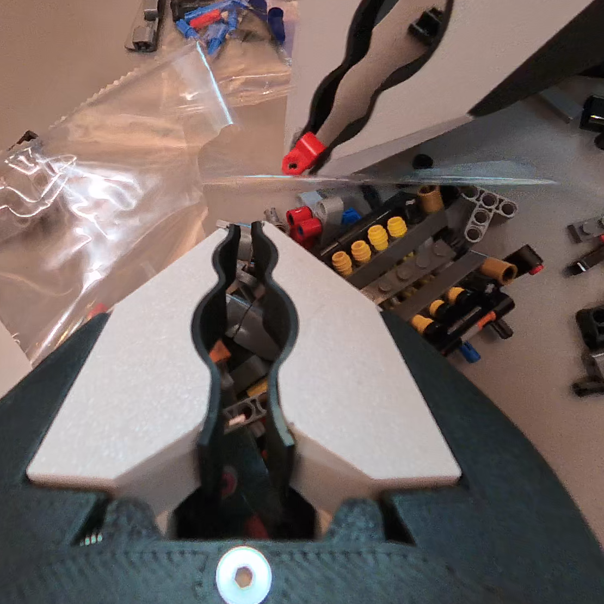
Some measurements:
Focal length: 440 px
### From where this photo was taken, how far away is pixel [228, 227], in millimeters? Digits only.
128

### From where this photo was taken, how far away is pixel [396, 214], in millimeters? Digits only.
164

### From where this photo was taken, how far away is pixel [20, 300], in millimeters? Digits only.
159

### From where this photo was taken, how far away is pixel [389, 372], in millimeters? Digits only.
84

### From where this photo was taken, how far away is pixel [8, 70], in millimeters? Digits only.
191

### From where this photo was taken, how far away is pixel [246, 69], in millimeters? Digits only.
198

